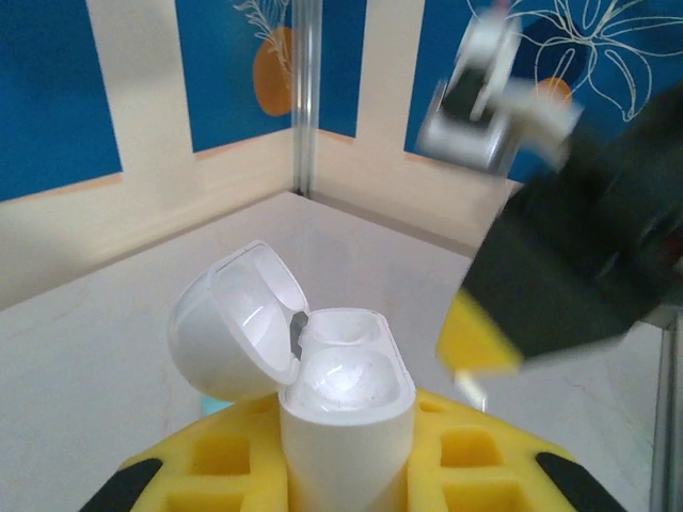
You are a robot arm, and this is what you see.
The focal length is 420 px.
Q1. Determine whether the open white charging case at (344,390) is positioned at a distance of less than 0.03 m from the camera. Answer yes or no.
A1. no

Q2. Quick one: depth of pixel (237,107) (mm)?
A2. From the lens, pixel (237,107) is about 753 mm away.

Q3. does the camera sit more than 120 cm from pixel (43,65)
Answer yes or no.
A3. no

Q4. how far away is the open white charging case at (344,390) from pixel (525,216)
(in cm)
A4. Straight-line distance, pixel (525,216) to the open white charging case at (344,390): 11.6 cm.

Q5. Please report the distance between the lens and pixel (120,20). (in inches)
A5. In camera coordinates, pixel (120,20) has a depth of 21.5 in.

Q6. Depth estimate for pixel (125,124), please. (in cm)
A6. From the lens, pixel (125,124) is about 59.8 cm away.

